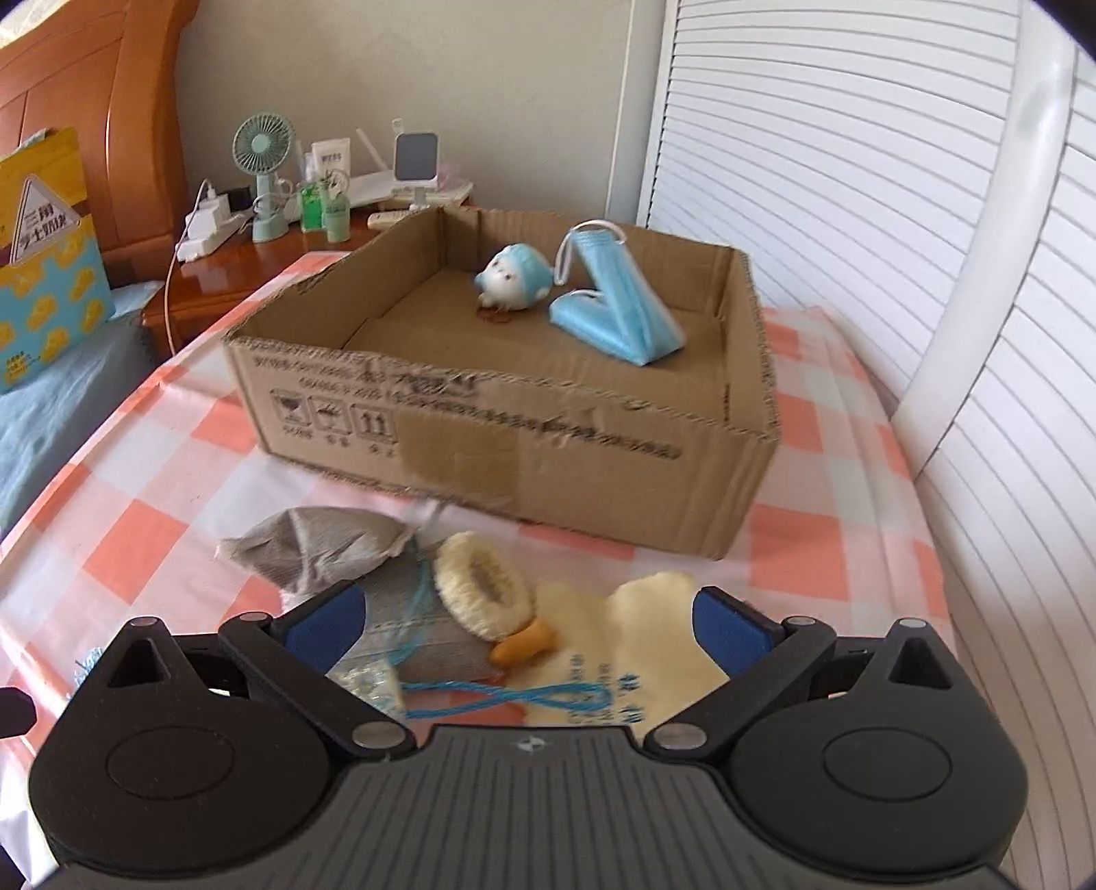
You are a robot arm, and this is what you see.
Of the folded blue face mask and the cream plush duck, the more distant from the viewpoint is the folded blue face mask.
Taking depth into account, the folded blue face mask at (x=617, y=309) and the grey pouch at (x=322, y=548) are 8.6 inches apart.
The small blue-white plush bird is approximately 2.2 inches in width.
Depth comparison of the grey pouch and the small blue-white plush bird: the farther is the small blue-white plush bird.
The open cardboard box sits 8.0 inches from the camera.
